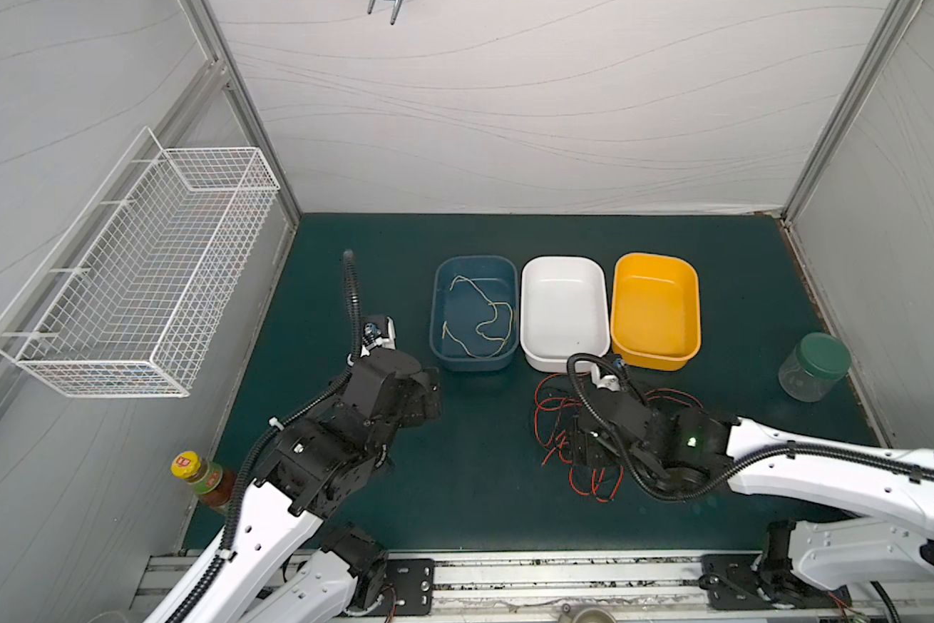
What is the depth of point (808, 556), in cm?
61.5
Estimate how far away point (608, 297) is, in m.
1.009
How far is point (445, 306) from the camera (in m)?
1.062
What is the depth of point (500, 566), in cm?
77.4
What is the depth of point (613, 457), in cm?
58.6
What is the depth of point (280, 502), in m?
0.464
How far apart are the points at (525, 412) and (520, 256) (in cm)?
31.3
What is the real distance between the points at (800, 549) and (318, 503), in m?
0.563
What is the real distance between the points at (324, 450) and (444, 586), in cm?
40.2
